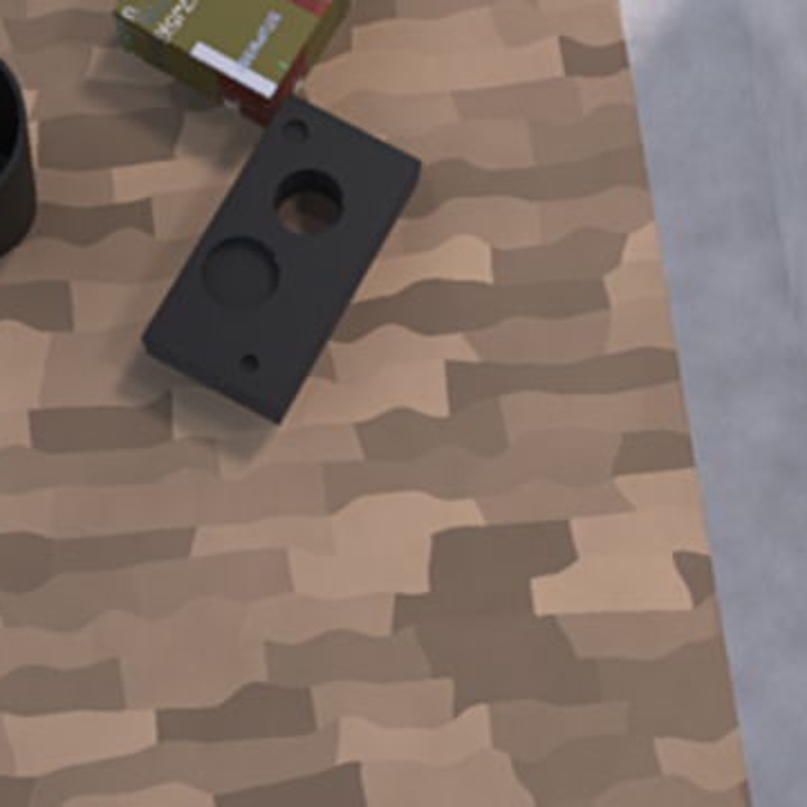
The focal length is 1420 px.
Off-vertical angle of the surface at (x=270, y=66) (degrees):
89
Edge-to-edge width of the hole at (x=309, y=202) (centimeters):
3
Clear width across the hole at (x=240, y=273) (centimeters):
4
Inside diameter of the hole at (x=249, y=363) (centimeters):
1
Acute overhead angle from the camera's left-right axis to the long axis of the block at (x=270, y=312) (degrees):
62
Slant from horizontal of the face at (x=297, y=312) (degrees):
0
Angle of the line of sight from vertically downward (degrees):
13
